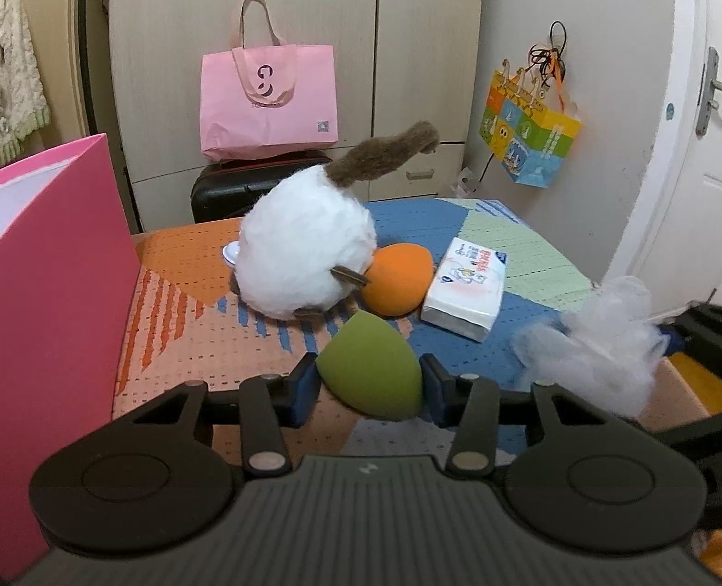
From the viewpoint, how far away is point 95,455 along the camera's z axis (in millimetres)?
50

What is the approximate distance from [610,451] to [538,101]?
0.757 meters

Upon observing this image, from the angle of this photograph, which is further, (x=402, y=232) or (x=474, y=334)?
(x=402, y=232)

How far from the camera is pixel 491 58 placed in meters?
0.819

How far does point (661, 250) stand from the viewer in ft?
1.998

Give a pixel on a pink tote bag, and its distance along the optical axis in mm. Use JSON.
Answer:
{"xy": [269, 105], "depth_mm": 665}

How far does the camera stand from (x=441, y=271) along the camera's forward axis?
205mm

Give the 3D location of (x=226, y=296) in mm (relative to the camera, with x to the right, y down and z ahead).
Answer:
(-88, 2, 214)

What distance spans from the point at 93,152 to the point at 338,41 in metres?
0.806

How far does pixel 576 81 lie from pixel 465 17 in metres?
0.433

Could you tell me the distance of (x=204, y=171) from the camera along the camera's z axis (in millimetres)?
752

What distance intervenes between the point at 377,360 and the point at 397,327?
66 mm

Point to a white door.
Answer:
(687, 178)

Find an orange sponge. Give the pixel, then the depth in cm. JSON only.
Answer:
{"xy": [399, 283], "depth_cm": 18.9}

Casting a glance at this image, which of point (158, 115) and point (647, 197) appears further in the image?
point (158, 115)

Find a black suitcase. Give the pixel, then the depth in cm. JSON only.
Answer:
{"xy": [232, 194], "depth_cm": 68.3}

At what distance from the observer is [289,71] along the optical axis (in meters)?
0.654

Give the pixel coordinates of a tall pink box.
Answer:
[52, 271]

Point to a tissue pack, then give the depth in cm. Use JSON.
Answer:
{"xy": [467, 289], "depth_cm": 19.4}

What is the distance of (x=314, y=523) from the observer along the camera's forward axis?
0.142ft

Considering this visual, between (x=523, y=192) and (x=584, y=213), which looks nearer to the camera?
(x=584, y=213)

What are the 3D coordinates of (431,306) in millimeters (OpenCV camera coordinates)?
(38, 7, 185)

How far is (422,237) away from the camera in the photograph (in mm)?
280
